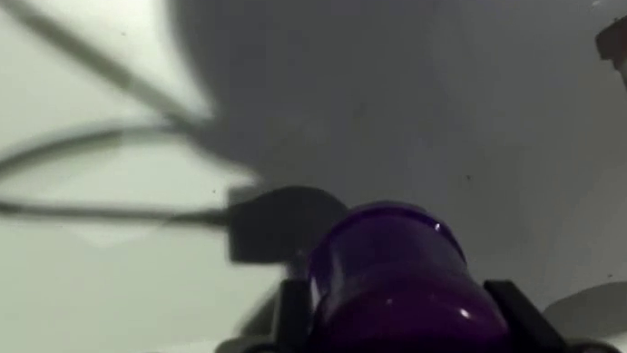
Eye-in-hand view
Measured from the camera, is the purple cup at (401, 308) farther than the spot at pixel (522, 188)?
no

Measured from the camera, is the spot at pixel (459, 282) farther than the spot at pixel (14, 117)?
no

For this image, determine the depth of the spot at pixel (143, 71). Tell me briefly.
212 millimeters from the camera.

What's the camera's distance to the spot at pixel (503, 254)? Answer in a sentence.
It's 240 millimeters away.

please estimate depth for the spot at pixel (323, 1)
Tell me briefly.
Depth: 209 millimeters.

What's the range from the camera to the spot at pixel (266, 53)? Tell me briefly.
Estimated at 213 millimeters.

